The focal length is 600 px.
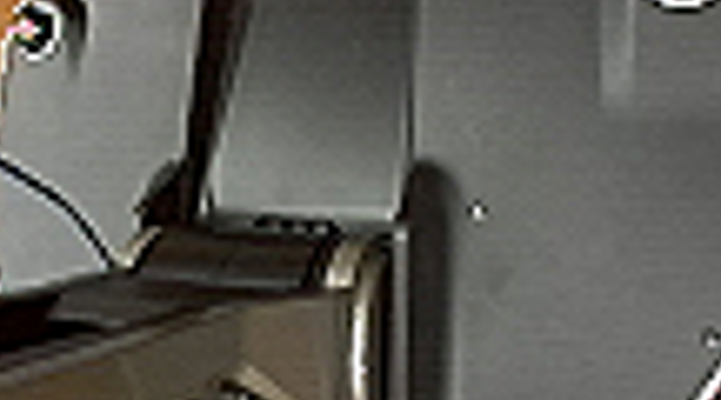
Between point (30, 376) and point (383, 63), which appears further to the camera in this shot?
point (383, 63)

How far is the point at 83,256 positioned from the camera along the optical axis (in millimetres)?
526

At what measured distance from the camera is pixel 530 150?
409mm

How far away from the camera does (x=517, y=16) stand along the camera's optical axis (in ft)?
1.37

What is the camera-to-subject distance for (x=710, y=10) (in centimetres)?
38.8

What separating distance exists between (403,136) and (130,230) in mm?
247

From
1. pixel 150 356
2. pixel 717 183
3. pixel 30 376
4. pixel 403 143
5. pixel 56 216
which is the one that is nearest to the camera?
pixel 30 376

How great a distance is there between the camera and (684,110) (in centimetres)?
39.0

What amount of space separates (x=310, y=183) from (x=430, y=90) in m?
0.12

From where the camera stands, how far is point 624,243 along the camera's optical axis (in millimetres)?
393

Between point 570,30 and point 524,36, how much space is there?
31mm

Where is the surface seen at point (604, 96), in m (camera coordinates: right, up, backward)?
(0.161, 0.069, -0.402)

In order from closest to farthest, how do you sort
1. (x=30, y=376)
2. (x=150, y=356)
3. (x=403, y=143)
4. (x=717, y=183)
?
1. (x=30, y=376)
2. (x=150, y=356)
3. (x=717, y=183)
4. (x=403, y=143)

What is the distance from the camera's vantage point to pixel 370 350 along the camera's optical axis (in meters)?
0.35

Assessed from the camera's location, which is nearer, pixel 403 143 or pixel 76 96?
pixel 403 143

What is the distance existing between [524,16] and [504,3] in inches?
0.67

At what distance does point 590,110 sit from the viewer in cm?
40.4

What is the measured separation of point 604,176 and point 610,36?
9.4cm

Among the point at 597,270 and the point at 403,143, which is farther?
the point at 403,143

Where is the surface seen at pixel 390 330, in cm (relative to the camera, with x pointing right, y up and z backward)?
(1.8, -7.9, -37.1)

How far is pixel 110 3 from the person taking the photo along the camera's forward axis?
534mm

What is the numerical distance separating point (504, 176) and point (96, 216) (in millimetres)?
346

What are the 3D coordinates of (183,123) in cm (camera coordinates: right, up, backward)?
(-15.0, 6.5, -50.5)
